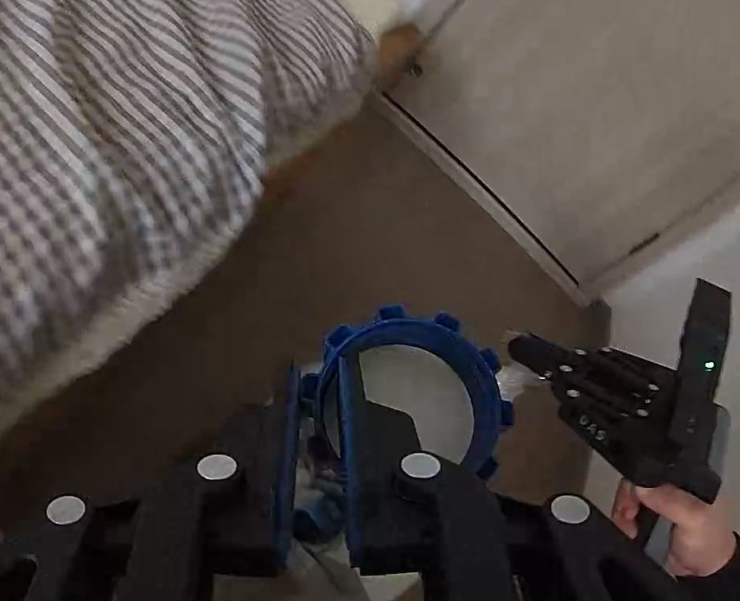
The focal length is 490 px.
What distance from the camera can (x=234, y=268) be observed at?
33.18 inches

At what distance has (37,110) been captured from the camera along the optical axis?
0.255 m

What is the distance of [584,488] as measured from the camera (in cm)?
101.0

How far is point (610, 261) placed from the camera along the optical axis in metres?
1.289

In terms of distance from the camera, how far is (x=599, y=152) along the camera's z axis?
1.104 m

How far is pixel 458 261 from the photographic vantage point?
118.1 cm

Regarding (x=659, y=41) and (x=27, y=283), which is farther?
(x=659, y=41)

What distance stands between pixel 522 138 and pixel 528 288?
0.396 m

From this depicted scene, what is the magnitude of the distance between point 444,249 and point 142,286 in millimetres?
931

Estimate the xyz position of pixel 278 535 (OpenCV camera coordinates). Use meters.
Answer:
(-0.014, 0.039, 0.073)

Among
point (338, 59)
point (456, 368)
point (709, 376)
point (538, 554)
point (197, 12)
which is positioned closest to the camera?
point (538, 554)

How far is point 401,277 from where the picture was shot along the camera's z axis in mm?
1058

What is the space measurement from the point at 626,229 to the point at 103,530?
1.381 m

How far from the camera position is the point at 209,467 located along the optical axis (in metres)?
0.081

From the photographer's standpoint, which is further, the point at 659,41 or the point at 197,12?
the point at 659,41

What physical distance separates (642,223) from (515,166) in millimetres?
389

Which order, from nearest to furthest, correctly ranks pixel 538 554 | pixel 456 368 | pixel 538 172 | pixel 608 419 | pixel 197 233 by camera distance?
pixel 538 554 < pixel 456 368 < pixel 608 419 < pixel 197 233 < pixel 538 172

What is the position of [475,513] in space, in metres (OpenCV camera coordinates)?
(0.017, 0.033, 0.071)

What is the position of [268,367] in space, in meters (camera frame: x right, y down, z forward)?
(-0.166, 0.112, 0.794)

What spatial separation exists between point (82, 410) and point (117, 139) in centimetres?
46.7

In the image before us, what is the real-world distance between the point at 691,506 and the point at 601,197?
1.115 metres

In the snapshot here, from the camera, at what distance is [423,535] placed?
7.3 centimetres

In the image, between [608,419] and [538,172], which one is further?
[538,172]
